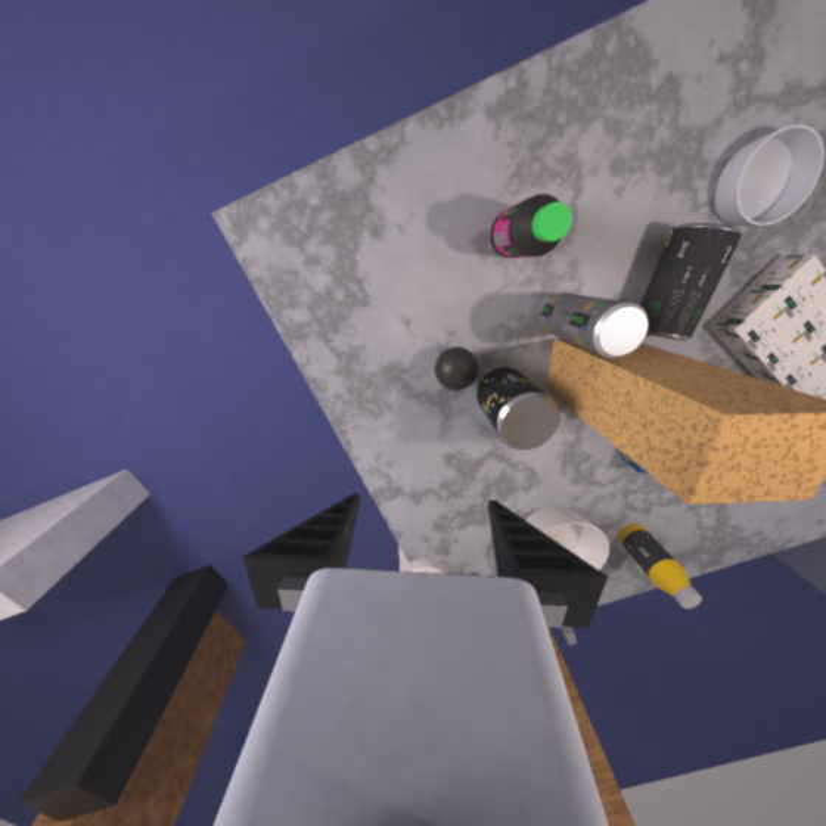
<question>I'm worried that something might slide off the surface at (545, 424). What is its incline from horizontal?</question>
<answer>Approximately 0 deg.</answer>
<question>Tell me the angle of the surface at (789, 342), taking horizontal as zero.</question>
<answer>Approximately 0 deg.</answer>
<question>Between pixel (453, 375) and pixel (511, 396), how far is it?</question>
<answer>Approximately 74 mm.</answer>
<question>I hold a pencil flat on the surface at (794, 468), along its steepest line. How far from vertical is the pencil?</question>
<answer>Approximately 90 deg.</answer>
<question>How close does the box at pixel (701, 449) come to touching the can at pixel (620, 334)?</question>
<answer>Approximately 6 mm.</answer>
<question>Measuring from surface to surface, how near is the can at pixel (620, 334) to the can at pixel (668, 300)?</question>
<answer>Approximately 63 mm.</answer>
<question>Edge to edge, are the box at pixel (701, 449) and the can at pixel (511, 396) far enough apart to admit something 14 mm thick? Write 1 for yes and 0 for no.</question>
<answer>1</answer>
